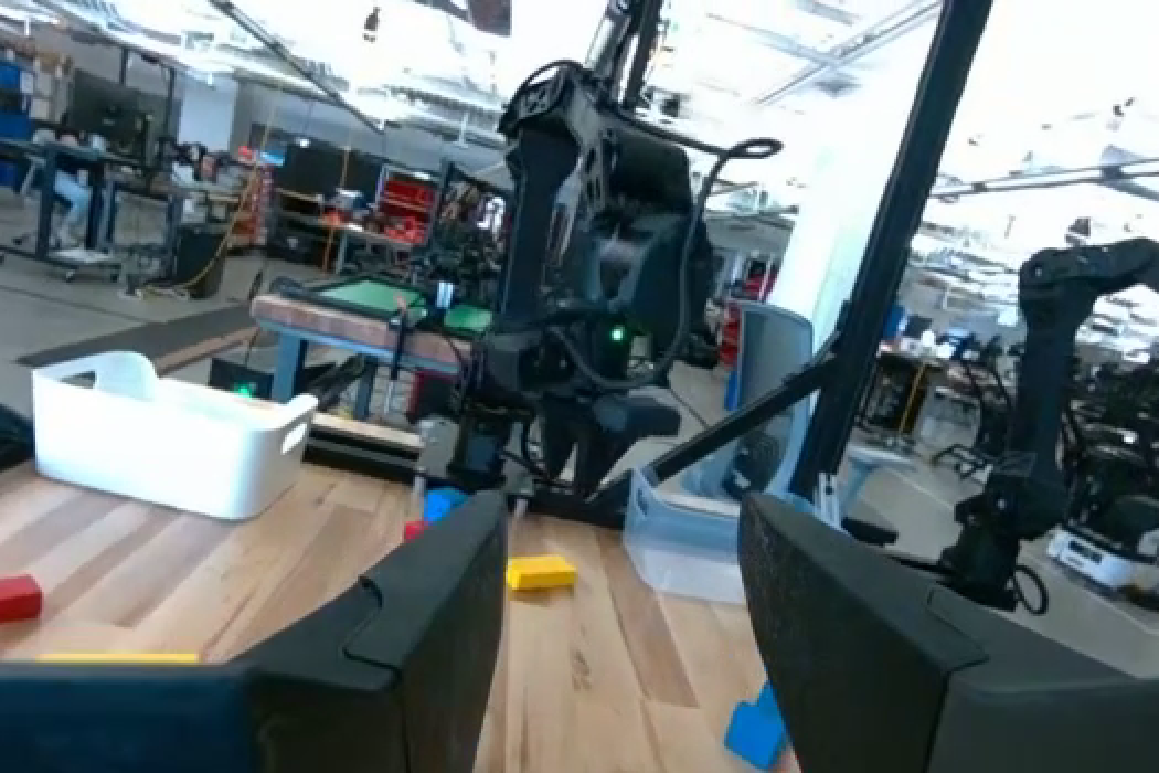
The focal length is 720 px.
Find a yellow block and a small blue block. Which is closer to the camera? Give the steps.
Yellow block: pixel (544, 570), depth ≈ 58.5 cm
Small blue block: pixel (753, 740), depth ≈ 43.2 cm
Comparison: 43.2 < 58.5
Closer: small blue block
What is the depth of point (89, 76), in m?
4.570
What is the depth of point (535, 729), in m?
0.412
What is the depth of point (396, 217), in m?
4.700
